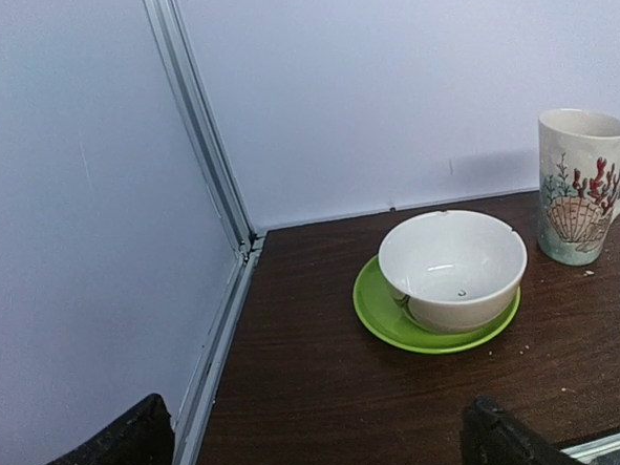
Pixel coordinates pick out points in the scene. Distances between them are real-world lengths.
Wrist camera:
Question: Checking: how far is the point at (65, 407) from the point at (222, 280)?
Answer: 11.6 in

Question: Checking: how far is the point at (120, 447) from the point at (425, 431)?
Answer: 8.2 in

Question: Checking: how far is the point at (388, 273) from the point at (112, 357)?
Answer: 9.0 in

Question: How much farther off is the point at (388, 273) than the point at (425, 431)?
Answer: 2.0 in

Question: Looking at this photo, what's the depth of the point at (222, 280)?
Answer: 18.3 in

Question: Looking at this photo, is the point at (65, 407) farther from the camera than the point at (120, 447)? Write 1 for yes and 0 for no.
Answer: 1

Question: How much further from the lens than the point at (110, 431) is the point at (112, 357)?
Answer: 6.8 in

